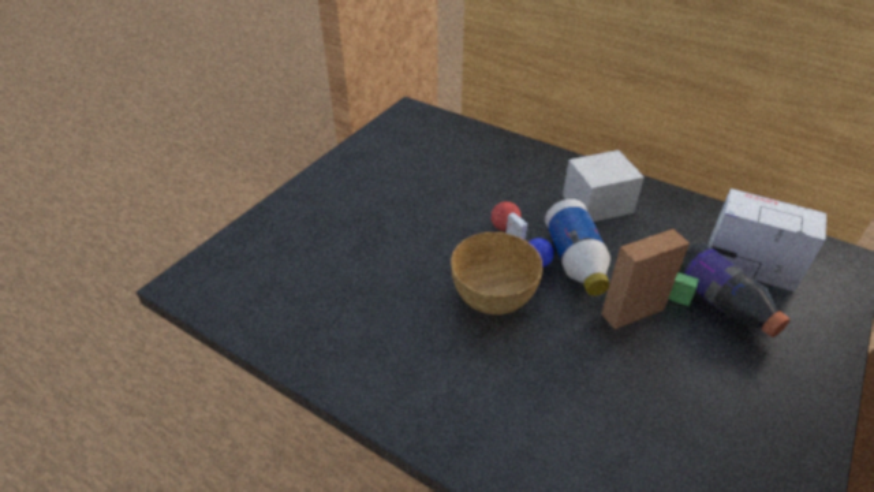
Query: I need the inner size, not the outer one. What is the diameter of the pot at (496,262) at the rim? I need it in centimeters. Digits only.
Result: 11.3
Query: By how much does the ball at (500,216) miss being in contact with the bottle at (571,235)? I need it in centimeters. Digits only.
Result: 3.5
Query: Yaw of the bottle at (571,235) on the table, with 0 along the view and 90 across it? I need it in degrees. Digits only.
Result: 8
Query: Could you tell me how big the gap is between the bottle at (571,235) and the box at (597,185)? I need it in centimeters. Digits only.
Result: 1.3
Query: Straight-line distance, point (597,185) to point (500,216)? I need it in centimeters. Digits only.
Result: 14.5
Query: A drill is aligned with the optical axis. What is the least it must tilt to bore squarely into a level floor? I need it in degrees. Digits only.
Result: 47
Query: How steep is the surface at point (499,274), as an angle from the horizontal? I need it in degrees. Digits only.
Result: 0
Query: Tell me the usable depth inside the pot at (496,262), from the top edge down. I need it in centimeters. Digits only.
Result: 4.3
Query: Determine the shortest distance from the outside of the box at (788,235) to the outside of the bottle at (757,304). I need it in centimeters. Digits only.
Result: 0.8
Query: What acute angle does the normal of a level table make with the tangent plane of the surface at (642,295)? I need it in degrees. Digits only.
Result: 0
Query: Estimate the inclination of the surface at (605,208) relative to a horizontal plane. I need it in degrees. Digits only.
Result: 90
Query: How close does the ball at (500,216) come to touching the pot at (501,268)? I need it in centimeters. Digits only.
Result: 4.8
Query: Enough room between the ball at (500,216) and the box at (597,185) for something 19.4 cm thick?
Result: no
